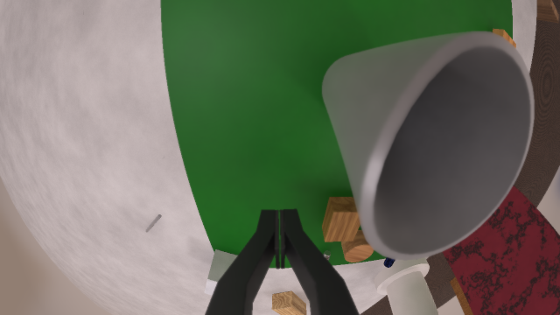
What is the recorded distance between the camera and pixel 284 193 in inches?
6.62

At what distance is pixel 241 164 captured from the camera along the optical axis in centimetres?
15.5

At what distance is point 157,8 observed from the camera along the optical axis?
9.7 cm

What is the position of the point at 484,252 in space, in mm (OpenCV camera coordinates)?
(1444, 671, 819)

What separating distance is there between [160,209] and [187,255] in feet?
0.27

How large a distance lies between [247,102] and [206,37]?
53 millimetres

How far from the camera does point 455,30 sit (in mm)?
96

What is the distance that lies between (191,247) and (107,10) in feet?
0.83

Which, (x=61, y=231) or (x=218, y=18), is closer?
(x=218, y=18)

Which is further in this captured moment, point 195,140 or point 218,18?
point 195,140

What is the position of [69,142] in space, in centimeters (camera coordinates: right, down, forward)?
(-24.0, -1.7, 14.5)

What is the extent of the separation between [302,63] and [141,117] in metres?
0.13

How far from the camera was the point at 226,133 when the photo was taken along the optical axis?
143 mm

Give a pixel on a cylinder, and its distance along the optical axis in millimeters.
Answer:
[357, 248], 175 millimeters

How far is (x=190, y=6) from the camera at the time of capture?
0.10 meters

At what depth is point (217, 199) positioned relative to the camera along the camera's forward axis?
173 mm

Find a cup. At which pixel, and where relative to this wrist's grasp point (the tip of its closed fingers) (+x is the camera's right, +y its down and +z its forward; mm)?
(436, 138), offset (76, -49, -44)

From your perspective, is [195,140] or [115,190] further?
[115,190]

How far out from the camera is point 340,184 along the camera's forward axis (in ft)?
0.54

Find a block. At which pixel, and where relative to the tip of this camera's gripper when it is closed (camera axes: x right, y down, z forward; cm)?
[340,220], offset (5.0, 1.1, 3.3)
